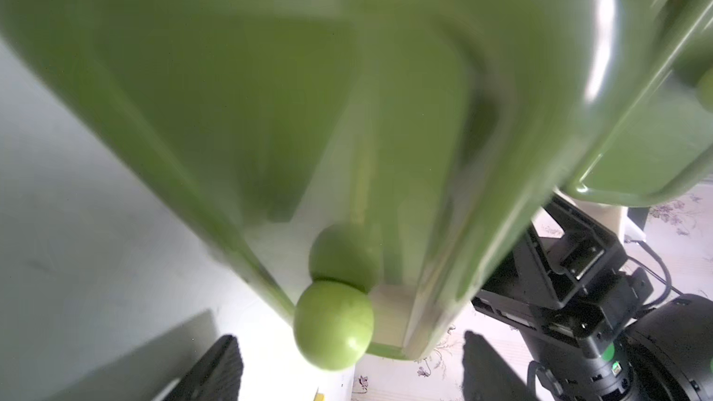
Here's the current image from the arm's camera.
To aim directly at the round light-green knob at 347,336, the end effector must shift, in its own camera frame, up.
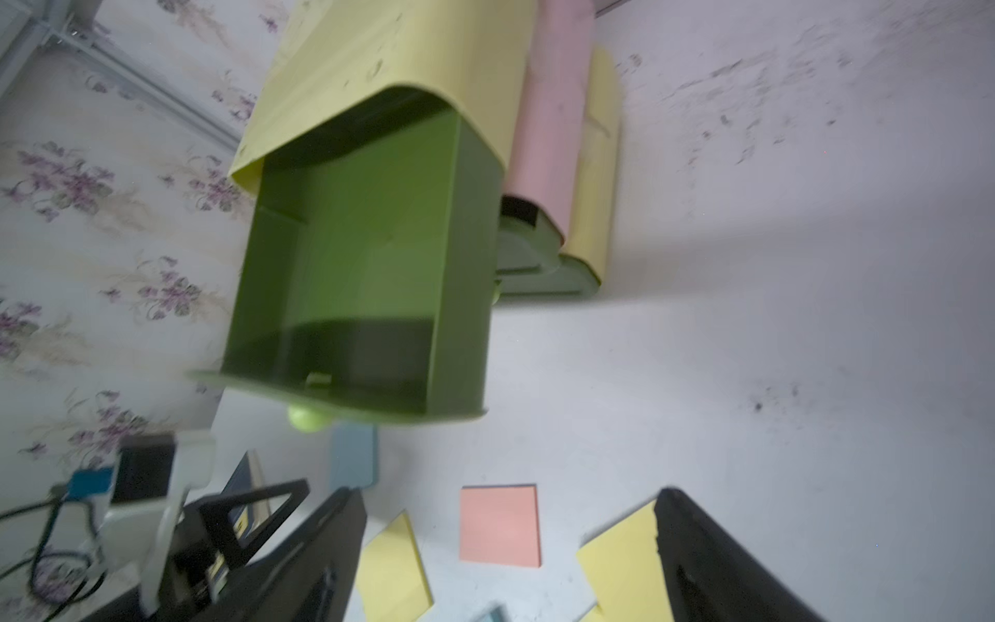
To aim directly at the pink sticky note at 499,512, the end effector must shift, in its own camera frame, down.
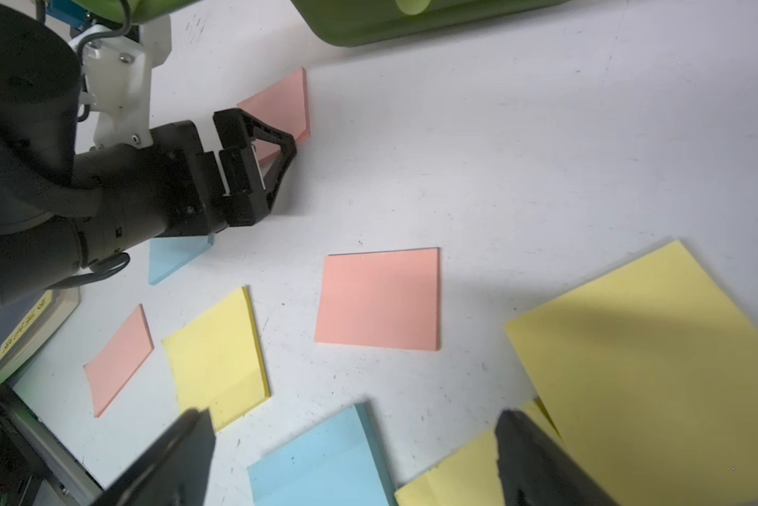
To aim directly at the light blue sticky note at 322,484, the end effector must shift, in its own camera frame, down.
